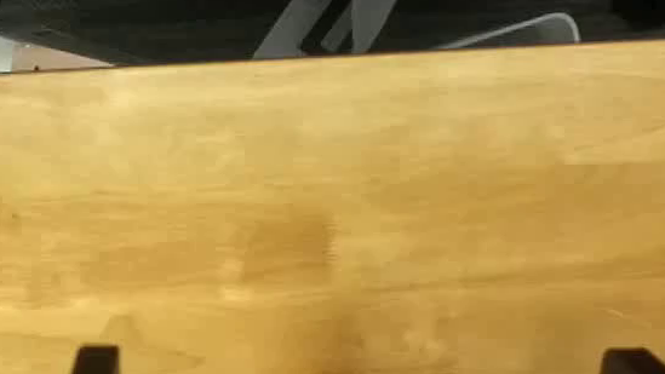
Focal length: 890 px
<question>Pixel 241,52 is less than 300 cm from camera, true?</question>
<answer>yes</answer>
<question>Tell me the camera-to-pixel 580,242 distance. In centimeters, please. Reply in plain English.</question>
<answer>58.9 cm or so.</answer>
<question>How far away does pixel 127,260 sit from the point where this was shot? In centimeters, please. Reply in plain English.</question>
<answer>Looks like 54.4 cm.</answer>
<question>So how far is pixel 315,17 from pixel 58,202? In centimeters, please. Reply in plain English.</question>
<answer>Around 80.9 cm.</answer>
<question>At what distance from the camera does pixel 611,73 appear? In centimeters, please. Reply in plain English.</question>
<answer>Maybe 56.9 cm.</answer>
